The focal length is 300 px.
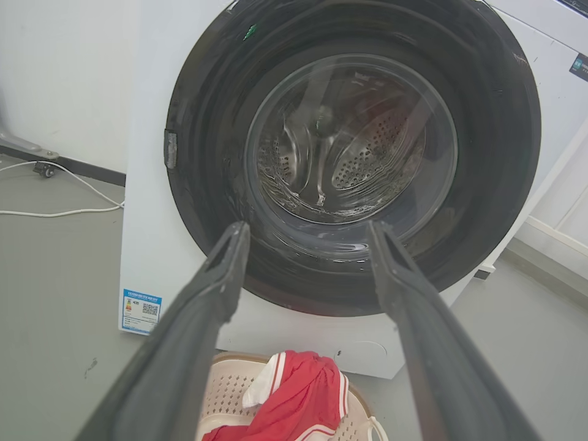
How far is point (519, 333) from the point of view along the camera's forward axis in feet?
3.400

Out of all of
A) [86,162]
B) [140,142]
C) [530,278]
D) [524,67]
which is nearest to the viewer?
[524,67]

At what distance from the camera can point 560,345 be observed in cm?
104.9

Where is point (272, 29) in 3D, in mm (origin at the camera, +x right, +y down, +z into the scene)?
(-25, -211, 325)

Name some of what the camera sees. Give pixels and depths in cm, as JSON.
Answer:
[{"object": "white washing machine", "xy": [150, 245], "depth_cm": 50.8}, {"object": "white laundry basket", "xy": [230, 386], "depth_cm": 52.7}]

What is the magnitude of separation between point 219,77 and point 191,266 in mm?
312

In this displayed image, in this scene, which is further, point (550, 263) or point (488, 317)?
point (550, 263)

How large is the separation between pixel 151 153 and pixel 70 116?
0.792 metres

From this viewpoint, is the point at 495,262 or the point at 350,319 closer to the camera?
the point at 350,319

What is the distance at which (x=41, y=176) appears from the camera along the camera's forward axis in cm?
101.9

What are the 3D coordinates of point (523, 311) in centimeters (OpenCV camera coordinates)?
(94.6, 37.9, 117.4)

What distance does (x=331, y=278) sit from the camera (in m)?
0.485

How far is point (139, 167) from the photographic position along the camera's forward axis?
1.441 feet

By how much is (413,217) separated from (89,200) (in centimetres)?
98.7

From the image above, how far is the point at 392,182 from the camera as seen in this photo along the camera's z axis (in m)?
0.500

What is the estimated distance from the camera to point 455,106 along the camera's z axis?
36.2 centimetres

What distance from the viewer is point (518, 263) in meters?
1.539

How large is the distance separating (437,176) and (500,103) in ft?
0.436
